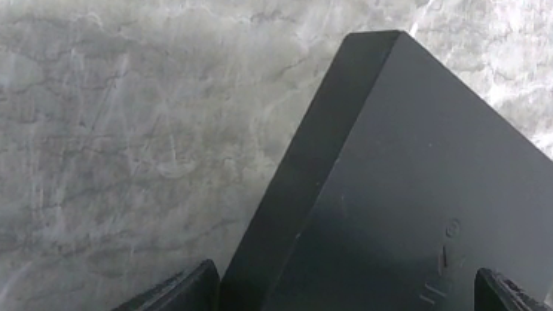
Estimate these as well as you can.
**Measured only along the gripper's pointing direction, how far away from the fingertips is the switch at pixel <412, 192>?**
Approximately 0.02 meters.

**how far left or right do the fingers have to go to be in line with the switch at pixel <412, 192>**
Right by 0.02 meters.

